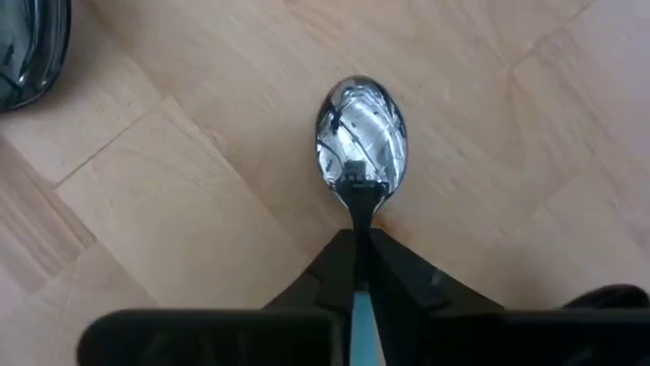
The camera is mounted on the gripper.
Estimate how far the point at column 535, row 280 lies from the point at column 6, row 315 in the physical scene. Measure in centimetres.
roughly 13.2 centimetres
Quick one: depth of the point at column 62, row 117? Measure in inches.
roughly 2.9 inches
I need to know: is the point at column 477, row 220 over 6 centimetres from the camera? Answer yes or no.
yes
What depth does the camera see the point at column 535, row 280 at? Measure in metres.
roughly 0.091 metres
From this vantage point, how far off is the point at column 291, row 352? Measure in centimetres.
roughly 3.5 centimetres
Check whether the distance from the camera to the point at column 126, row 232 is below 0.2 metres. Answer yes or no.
yes
